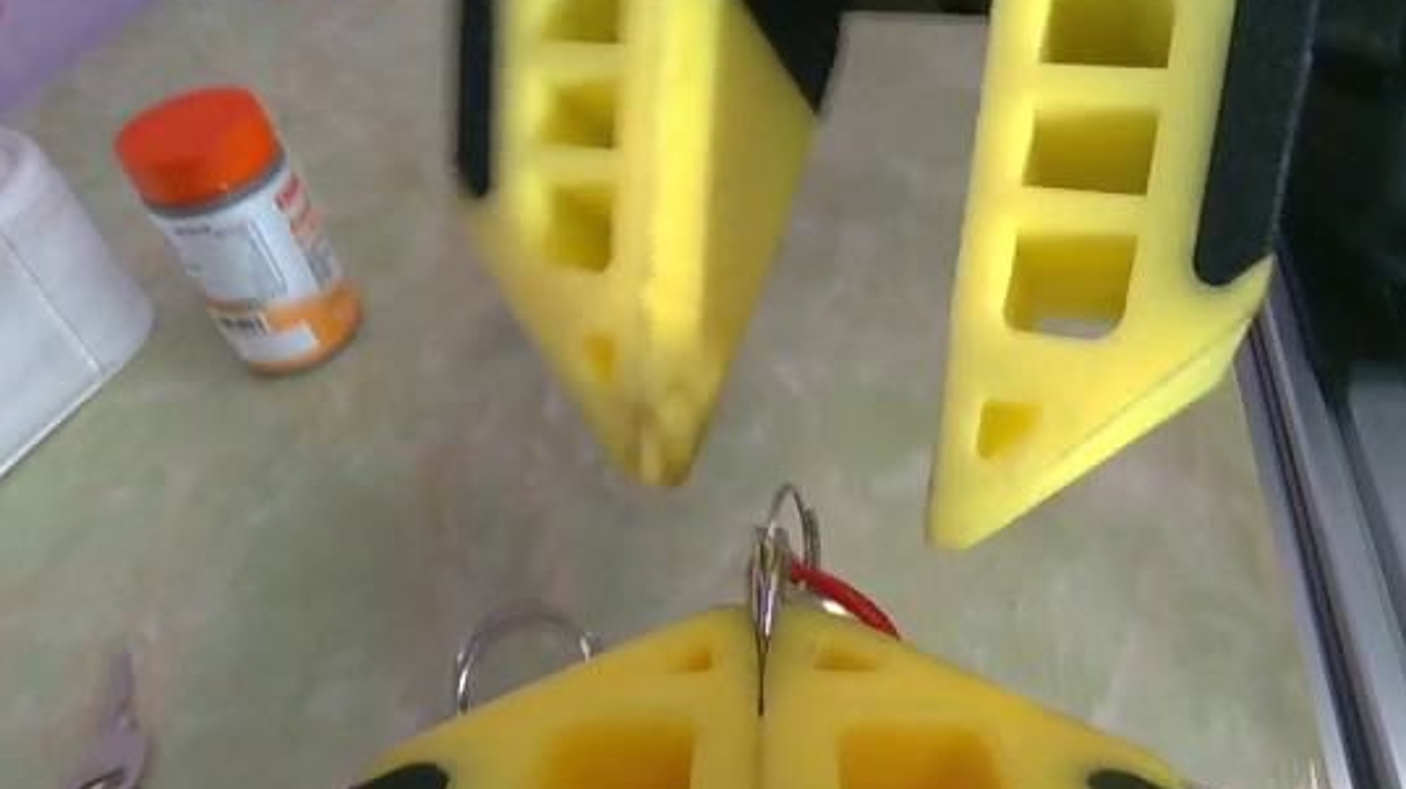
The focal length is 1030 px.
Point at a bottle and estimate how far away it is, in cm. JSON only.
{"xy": [254, 278], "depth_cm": 38.9}
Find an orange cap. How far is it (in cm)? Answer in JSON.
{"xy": [197, 142], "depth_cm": 36.1}
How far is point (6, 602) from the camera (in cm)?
35.1
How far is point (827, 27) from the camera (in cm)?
15.6
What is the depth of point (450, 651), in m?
0.315
